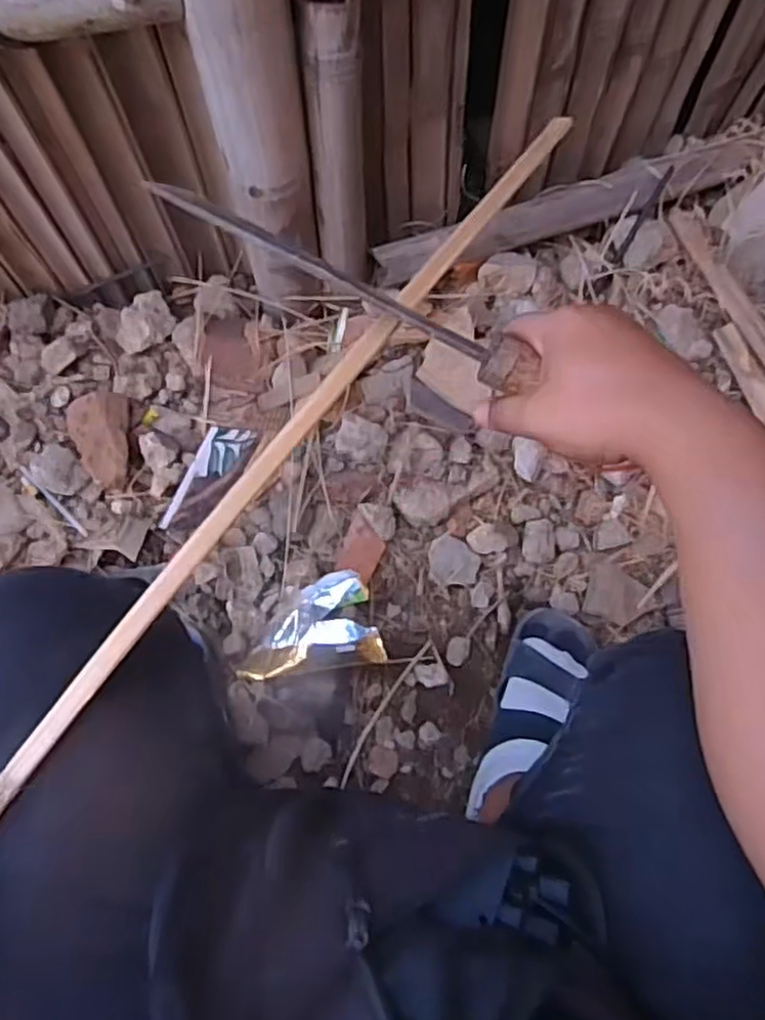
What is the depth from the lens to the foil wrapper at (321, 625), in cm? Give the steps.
Edges: (236, 670), (385, 649)
True size across the view ≈ 15.4 cm
Size in pixels = √((385 - 236)² + (670 - 649)²) = 150 px
Focal length ≈ 730 px
Depth = focal length · true size / size in pixels = 730 · 15.4 / 150 = 74.9 cm
